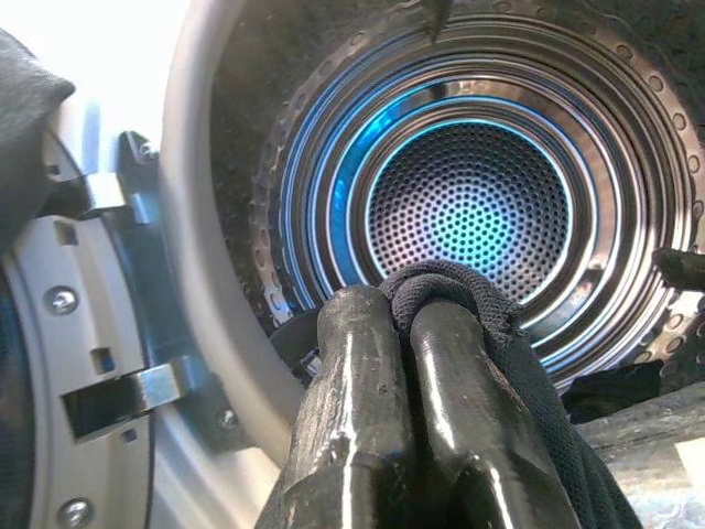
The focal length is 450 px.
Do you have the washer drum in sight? yes
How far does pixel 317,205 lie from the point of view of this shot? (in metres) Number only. 0.745
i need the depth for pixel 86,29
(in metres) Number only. 0.246
